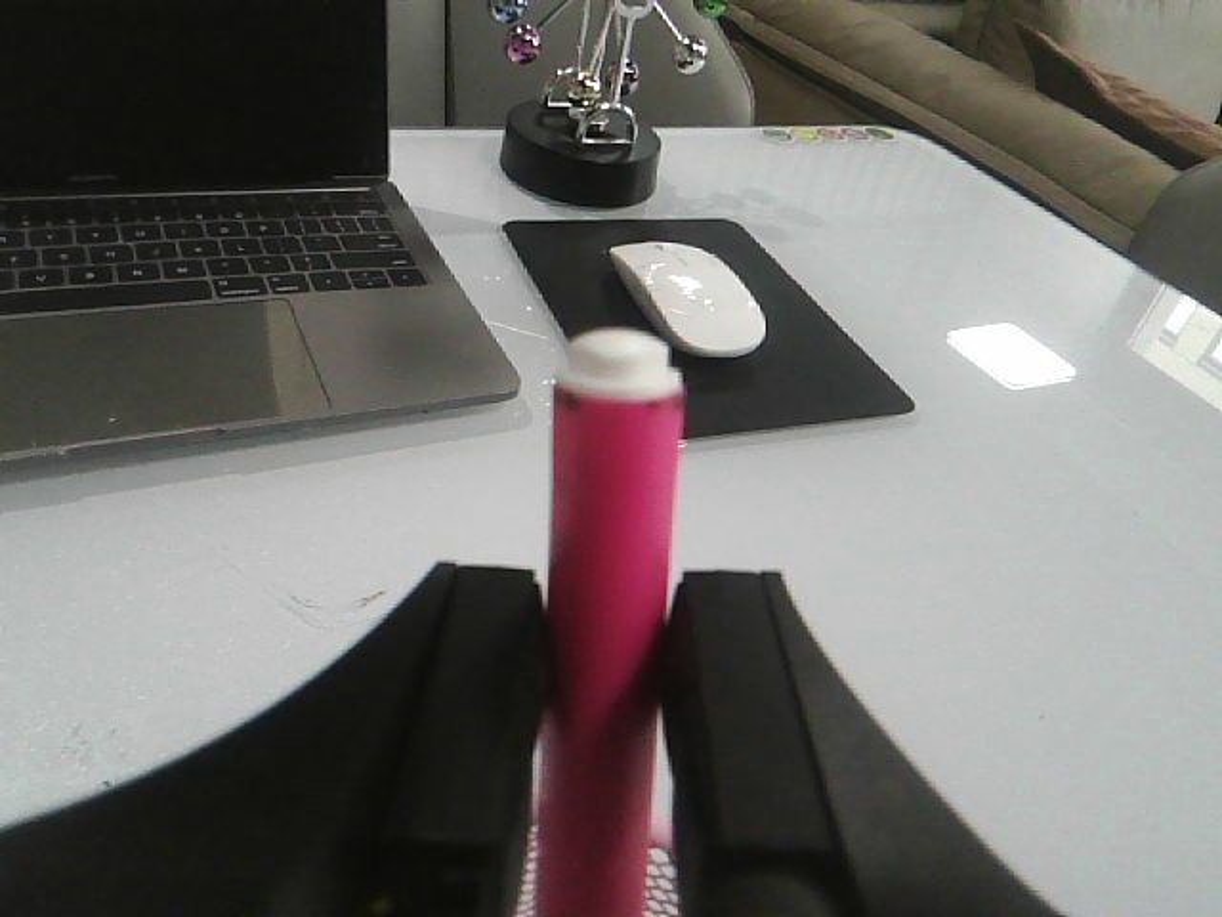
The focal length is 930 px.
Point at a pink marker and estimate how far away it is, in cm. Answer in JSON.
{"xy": [617, 428], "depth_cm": 9.6}
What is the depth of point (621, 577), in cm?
10.2
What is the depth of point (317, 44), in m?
0.50
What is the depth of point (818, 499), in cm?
40.7
